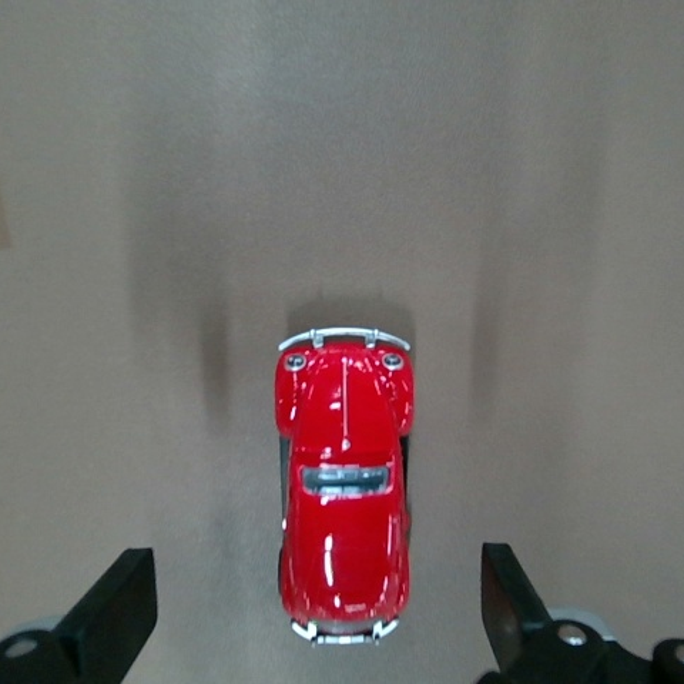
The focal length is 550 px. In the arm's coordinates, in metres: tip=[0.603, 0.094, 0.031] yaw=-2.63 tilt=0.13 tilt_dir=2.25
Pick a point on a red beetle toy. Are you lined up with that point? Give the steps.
Red beetle toy: at (342, 490)
Spot straight below the gripper: (322, 550)
Offset right in the image ≈ 0.006 m
Offset up in the image ≈ 0.019 m
Image right, in the arm's axes = (cos(yaw), sin(yaw)) = (cos(-2.63), sin(-2.63)) = (-0.872, -0.490)
Image up, in the arm's axes = (-sin(yaw), cos(yaw)) = (0.490, -0.872)
Move = offset right · image right + offset up · image up = 0.006 · (-0.872, -0.490) + 0.019 · (0.490, -0.872) = (0.004, -0.020) m
Target = tip + move = (0.603, 0.094) + (0.004, -0.020) = (0.607, 0.074) m
Length of the move = √(0.004² + (-0.020)²) = 0.02040 m
Lined up (within 0.02 m)? 0.02040 ≥ 0.02, so no
